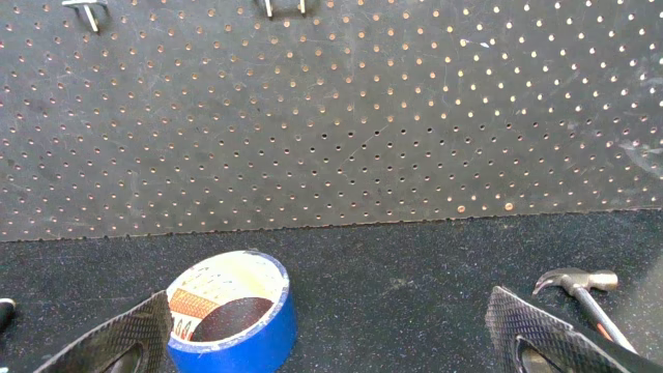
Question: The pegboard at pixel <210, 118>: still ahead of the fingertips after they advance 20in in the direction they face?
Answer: no

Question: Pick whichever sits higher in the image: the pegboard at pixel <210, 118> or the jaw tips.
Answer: the pegboard at pixel <210, 118>

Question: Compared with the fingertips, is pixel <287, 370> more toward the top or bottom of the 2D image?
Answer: bottom

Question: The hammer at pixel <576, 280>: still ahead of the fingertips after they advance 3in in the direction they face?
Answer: yes

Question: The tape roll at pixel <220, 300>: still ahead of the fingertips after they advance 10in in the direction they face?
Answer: no

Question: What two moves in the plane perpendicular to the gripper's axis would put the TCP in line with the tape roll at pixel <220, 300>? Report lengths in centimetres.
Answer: left by 9.4cm, then down by 14.0cm

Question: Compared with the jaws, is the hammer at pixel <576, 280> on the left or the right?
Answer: right

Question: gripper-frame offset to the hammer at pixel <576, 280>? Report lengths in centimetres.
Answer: right by 19.1cm, then down by 11.4cm, then forward by 13.0cm

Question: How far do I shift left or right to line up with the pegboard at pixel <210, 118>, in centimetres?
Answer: left by 12.0cm

